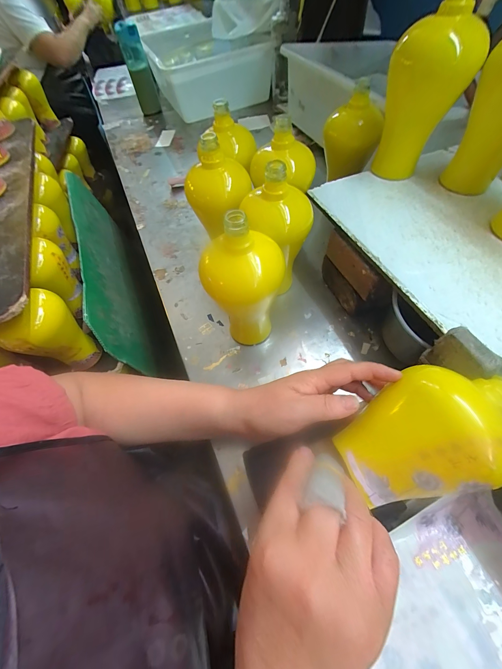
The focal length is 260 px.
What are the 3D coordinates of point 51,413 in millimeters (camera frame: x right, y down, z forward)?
(-192, 77, 254)

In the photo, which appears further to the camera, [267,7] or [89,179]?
[89,179]

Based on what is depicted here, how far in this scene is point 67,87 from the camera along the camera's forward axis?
2.880 ft

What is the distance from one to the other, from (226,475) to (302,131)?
88.4 cm

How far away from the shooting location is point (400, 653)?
247 millimetres

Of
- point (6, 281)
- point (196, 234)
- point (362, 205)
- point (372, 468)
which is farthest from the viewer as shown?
point (196, 234)

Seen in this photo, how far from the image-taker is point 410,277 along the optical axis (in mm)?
326

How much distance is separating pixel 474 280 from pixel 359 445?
255 mm

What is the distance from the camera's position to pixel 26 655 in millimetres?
131

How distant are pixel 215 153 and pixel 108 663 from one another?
49.8cm

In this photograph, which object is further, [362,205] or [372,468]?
[362,205]

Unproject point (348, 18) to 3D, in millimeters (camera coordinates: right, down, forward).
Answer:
(254, -828, 688)

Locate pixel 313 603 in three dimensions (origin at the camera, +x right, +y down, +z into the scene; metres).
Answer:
(0.032, 0.137, 0.134)

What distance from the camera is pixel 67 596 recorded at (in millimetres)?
153

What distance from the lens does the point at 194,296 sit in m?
0.501

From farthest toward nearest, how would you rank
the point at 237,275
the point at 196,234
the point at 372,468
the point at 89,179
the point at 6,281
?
the point at 89,179, the point at 196,234, the point at 6,281, the point at 237,275, the point at 372,468

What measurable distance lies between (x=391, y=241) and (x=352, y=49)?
679 mm

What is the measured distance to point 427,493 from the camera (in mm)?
204

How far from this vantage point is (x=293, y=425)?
9.48 inches

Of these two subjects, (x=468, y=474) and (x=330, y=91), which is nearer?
(x=468, y=474)

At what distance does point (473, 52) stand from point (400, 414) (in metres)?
0.432

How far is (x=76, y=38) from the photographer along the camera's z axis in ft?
1.958

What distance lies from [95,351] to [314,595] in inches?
20.58
